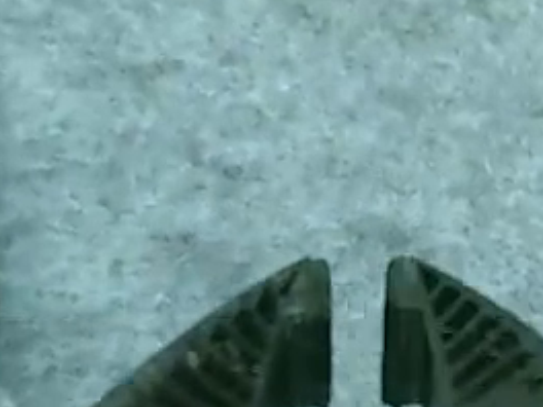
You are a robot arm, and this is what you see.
Quick one: depth of the surface at 519,336 (cm)? A rough figure will do. Use a full sentence. -> Judging by eye, the surface at 519,336 is 11 centimetres from the camera.
Quick one: depth of the surface at 110,368 (cm)? A rough figure will do. Use a full sentence. -> Judging by eye, the surface at 110,368 is 17 centimetres from the camera.
Quick one: depth of the surface at 523,377 (cm)? A rough figure will do. Use a full sentence. -> Judging by eye, the surface at 523,377 is 10 centimetres from the camera.
Quick one: depth of the surface at 179,379 (cm)? A rough figure will do. Use a full sentence. -> Judging by eye, the surface at 179,379 is 10 centimetres from the camera.
Quick one: depth of the surface at 128,405 (cm)? A rough figure will do. Use a full sentence. -> Judging by eye, the surface at 128,405 is 10 centimetres from the camera.
Quick one: depth of the surface at 128,56 (cm)? A rough figure will do. Use a full sentence. -> Judging by eye, the surface at 128,56 is 18 centimetres from the camera.
